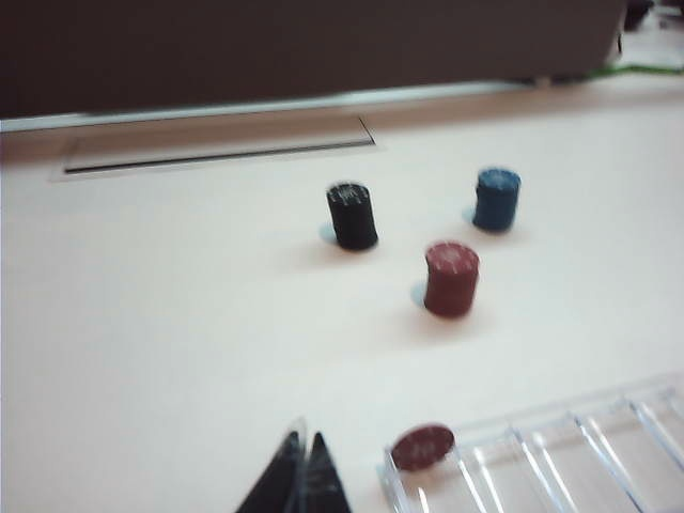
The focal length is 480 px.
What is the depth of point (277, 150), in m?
0.62
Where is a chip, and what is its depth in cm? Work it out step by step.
Location: (422, 447)
Opposite edges: (394, 462), (452, 433)
Size in pixels = sqrt((452 - 394)**2 + (462 - 433)**2) = 65 px
Actual size ~ 3.7 cm
Distance from the camera = focal length * actual size / size in pixels = 480 * 3.7 / 65 = 27.3 cm
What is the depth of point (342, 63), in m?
0.69
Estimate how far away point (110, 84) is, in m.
0.64
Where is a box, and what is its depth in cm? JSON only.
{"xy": [599, 445], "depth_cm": 30.2}
